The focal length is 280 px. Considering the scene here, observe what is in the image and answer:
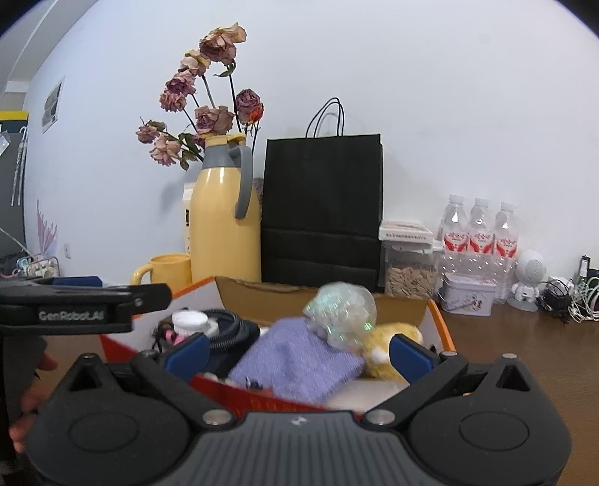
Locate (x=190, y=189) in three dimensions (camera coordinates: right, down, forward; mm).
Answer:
(-251, -184, 585)

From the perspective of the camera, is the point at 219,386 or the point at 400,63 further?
the point at 400,63

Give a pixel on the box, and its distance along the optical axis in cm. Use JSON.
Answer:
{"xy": [441, 328], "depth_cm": 25.9}

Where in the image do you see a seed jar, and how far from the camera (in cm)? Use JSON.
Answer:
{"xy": [408, 269], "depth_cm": 49.4}

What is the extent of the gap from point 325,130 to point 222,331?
528mm

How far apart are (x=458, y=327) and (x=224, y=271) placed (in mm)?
423

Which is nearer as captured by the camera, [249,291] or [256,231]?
[249,291]

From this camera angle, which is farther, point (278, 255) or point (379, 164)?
point (278, 255)

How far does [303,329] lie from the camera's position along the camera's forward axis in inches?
10.65

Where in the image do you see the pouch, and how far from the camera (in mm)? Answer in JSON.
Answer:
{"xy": [300, 358], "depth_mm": 236}

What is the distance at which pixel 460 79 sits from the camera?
0.46 m

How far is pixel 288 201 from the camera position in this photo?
57.5cm

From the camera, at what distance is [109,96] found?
2.736 feet

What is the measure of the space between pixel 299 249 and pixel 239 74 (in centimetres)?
55.1

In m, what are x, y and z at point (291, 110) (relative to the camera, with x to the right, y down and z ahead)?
(-0.022, -0.402, 0.623)

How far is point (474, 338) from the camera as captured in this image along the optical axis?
37.1 cm

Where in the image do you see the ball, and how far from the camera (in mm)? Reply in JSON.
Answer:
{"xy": [340, 314], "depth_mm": 241}

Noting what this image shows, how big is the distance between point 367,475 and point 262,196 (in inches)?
23.46

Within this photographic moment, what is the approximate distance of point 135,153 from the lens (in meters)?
0.84

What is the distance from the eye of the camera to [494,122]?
0.46 m

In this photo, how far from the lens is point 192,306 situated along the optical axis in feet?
1.22
